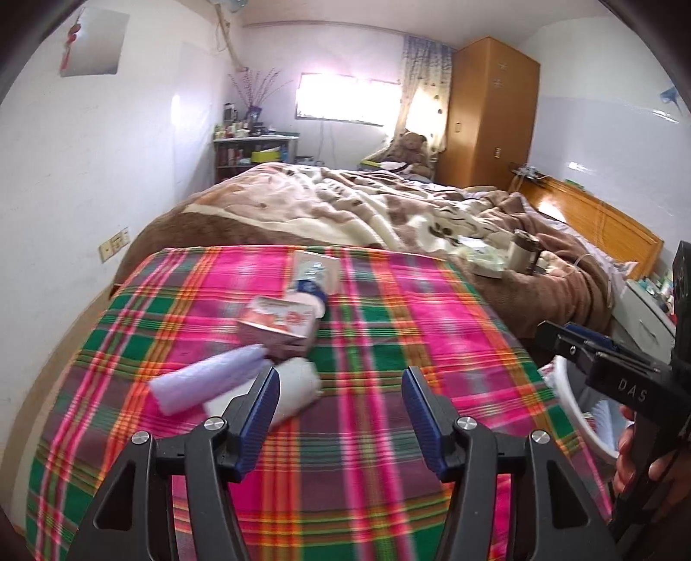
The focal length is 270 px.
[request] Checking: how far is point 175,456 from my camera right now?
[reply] 0.059 m
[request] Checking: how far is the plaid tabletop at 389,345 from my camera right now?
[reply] 0.284 m
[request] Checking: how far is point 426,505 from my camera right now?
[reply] 0.147 m
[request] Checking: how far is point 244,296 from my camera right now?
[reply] 0.324 m
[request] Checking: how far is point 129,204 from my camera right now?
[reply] 1.002 m
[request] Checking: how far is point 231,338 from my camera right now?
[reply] 0.263 m
